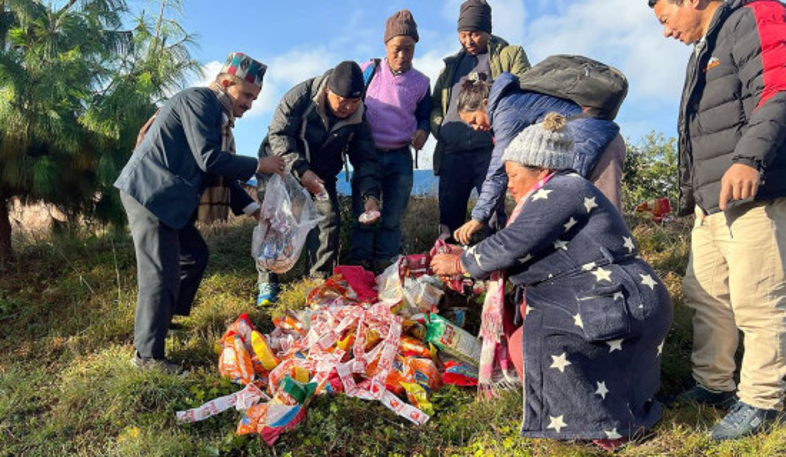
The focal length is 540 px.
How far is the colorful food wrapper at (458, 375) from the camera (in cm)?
276.4
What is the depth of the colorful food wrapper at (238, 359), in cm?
282.2
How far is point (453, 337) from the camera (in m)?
2.857
